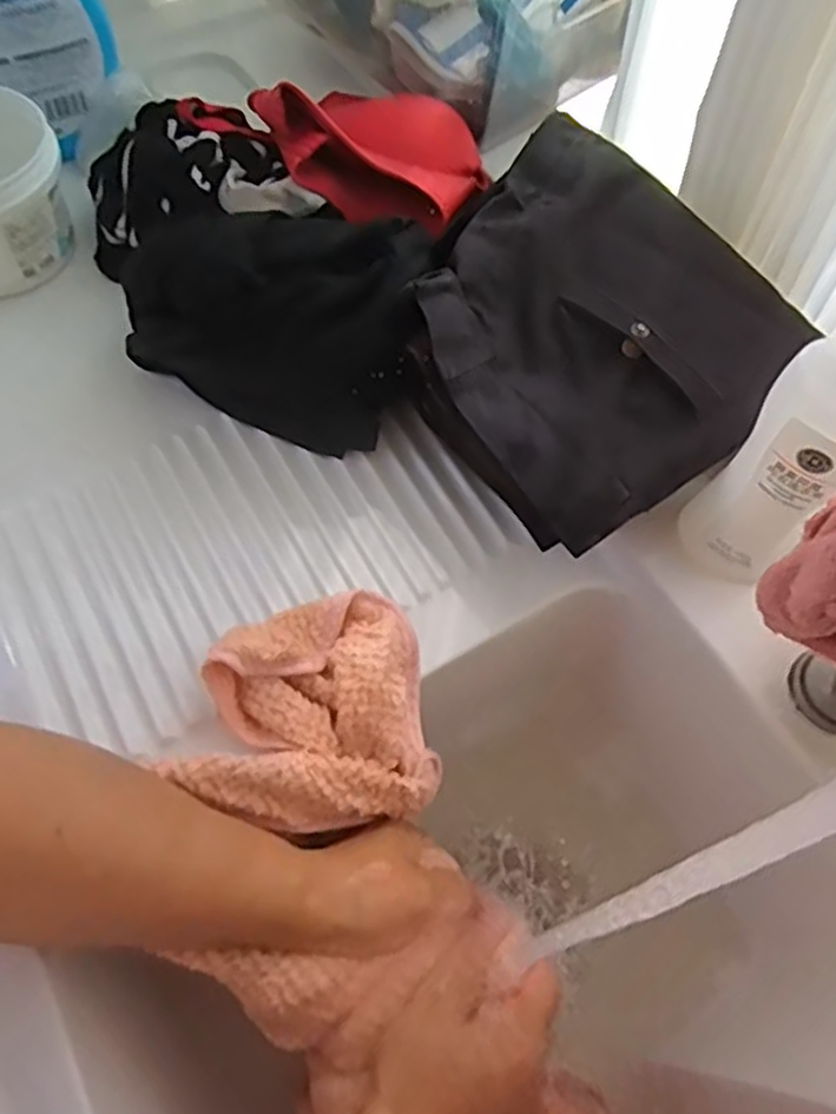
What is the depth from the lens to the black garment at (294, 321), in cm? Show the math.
Edges: (126, 337), (411, 335)
True size across the line of sight ≈ 18.7 cm
Size in pixels = √((411 − 126)² + (337 − 335)²) = 285 px
Focal length ≈ 810 px
Distance = focal length × true size / size in pixels = 810 × 18.7 / 285 = 53.1 cm
